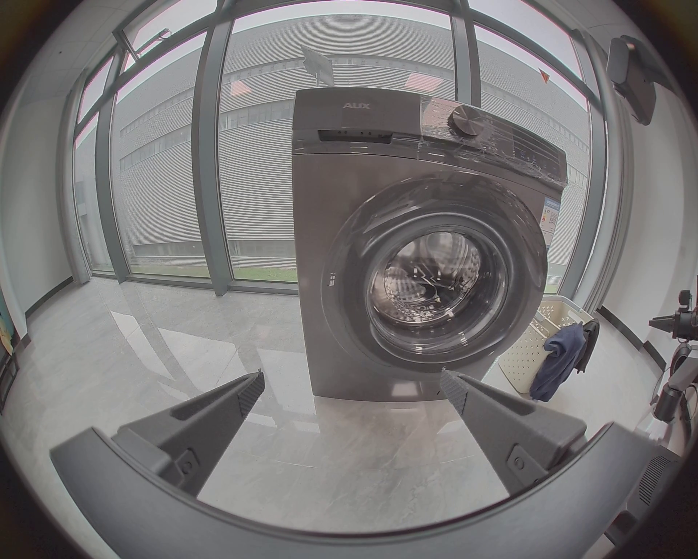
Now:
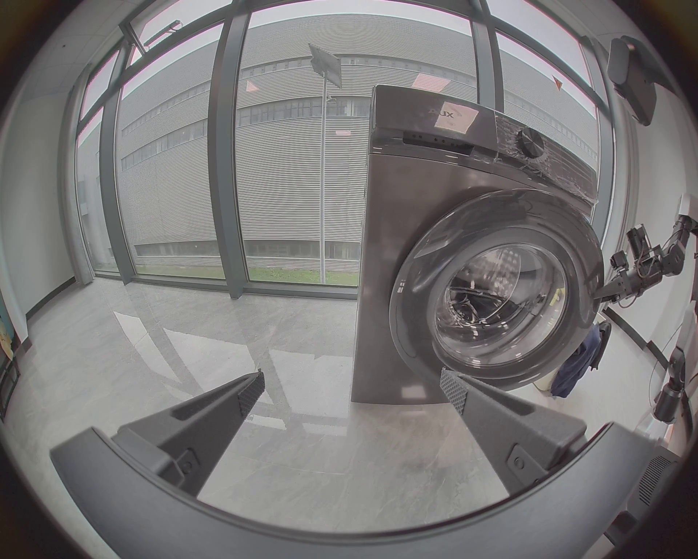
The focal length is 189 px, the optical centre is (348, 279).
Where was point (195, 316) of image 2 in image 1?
[181, 312]
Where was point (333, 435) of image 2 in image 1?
[293, 426]
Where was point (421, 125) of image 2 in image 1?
[338, 120]
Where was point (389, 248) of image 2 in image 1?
[320, 241]
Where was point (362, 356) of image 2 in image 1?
[313, 347]
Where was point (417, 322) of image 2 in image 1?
[354, 313]
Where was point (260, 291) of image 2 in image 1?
[244, 289]
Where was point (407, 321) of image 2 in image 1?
[342, 312]
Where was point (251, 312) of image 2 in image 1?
[233, 309]
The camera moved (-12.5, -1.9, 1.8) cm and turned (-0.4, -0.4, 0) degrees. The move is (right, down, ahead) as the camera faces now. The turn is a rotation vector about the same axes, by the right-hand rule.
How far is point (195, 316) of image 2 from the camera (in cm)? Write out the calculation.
In image 1: (181, 312)
Lens distortion: too large to triangulate
Depth ≈ 93.0 cm
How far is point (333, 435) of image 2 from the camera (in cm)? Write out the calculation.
In image 1: (293, 426)
Lens distortion: too large to triangulate
Depth ≈ 48.2 cm
